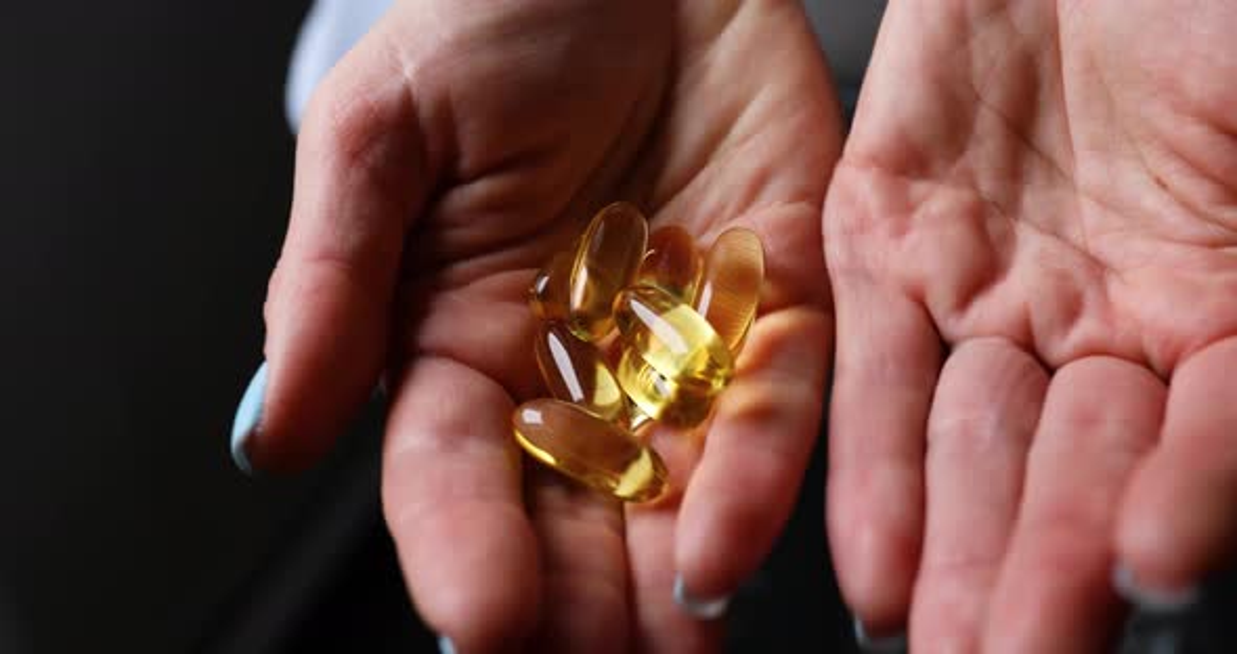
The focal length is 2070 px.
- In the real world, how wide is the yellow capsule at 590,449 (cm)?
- roughly 0.9 centimetres
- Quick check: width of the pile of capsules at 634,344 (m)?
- About 0.041 metres.
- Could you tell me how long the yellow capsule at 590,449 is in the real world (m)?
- It measures roughly 0.024 metres.
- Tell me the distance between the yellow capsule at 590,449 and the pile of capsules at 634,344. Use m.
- The distance is about 0.027 metres.
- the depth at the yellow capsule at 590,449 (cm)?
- Depth: 29.2 centimetres.
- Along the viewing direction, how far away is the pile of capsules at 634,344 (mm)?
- I'd say 313 millimetres.
